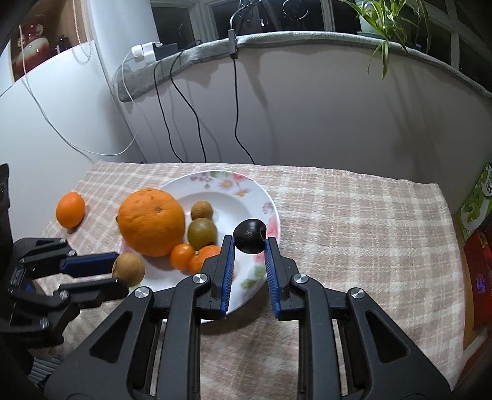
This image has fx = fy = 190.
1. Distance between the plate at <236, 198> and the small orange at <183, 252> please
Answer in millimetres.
84 millimetres
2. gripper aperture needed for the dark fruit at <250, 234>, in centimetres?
2.2 centimetres
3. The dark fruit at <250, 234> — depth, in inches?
4.7 inches
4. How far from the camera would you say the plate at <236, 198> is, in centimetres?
21.2 centimetres
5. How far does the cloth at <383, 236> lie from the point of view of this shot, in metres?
0.163 metres
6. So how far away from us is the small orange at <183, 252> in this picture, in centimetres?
16.4 centimetres
